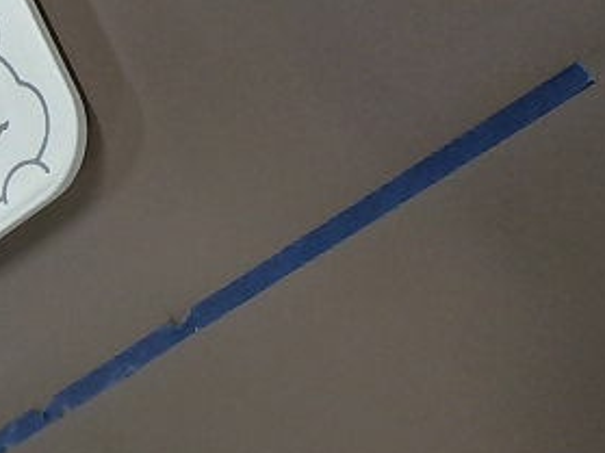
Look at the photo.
How much is the distance from the spot at pixel (343, 402) to the spot at pixel (495, 11)?
A: 28 millimeters
B: 88 millimeters
C: 157 millimeters
D: 49 millimeters
C: 157 millimeters
From this vantage point, how far off is the spot at pixel (419, 111)?
A: 369 millimeters
B: 128 millimeters
C: 218 millimeters
A: 369 millimeters
From this vantage point, how far off is the spot at pixel (343, 402)?
A: 1390 millimeters
B: 390 millimeters
C: 736 millimeters
B: 390 millimeters
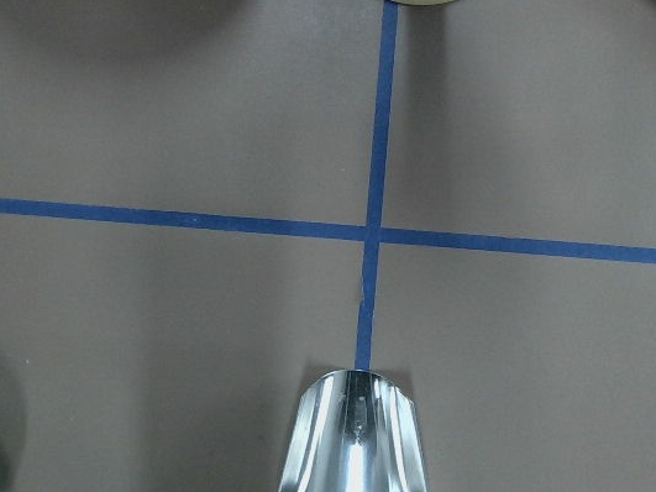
How much is the distance from the spot at pixel (534, 179) to the spot at pixel (124, 148)?
A: 561 millimeters
B: 800 millimeters
C: 275 millimeters
D: 393 millimeters
C: 275 millimeters
From this vantage point, how far off is the spot at pixel (124, 148)?
A: 385 millimeters
B: 259 millimeters
C: 571 millimeters
A: 385 millimeters
From this vantage point, how far off is the spot at pixel (447, 283)?
A: 188 millimeters
B: 378 millimeters
C: 267 millimeters
D: 535 millimeters
B: 378 millimeters
